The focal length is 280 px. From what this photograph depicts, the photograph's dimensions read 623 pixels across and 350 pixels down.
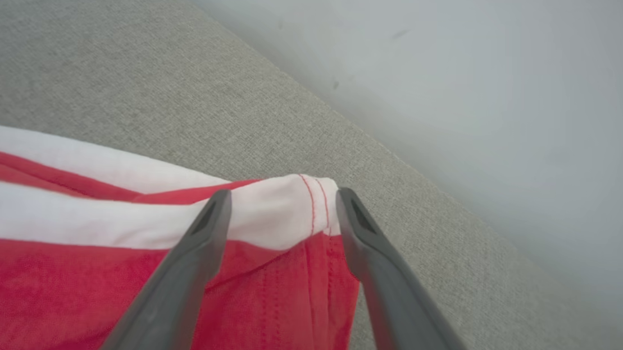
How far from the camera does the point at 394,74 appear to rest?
276mm

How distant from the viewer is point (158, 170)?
12.5 centimetres

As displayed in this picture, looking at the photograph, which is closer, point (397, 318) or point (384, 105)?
point (397, 318)

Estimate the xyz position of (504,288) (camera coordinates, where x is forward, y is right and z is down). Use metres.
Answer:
(0.167, 0.118, 0.070)

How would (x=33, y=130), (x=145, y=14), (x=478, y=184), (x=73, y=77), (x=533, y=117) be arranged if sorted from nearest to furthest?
(x=33, y=130)
(x=73, y=77)
(x=145, y=14)
(x=533, y=117)
(x=478, y=184)

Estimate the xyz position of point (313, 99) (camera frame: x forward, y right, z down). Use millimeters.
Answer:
(196, 1, -53)

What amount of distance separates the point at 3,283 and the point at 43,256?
18 mm

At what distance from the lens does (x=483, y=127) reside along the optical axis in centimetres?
26.1

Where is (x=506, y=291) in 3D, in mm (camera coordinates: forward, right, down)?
(167, 119, 71)

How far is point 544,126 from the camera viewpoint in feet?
0.764

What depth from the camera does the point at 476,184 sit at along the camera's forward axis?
302 millimetres

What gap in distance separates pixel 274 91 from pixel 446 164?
0.705ft

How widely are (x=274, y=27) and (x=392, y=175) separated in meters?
0.232

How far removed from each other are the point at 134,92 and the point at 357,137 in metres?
0.138

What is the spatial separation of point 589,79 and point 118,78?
12.15 inches

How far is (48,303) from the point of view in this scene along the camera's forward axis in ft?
0.286

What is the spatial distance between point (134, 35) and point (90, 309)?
0.162m

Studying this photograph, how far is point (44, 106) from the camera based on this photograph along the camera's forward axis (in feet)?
0.412

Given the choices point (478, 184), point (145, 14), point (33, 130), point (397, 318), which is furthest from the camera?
point (478, 184)

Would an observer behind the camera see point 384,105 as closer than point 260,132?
No

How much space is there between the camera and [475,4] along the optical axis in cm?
20.8

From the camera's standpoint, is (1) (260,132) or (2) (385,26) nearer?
(1) (260,132)

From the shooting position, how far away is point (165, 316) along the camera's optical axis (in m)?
0.054
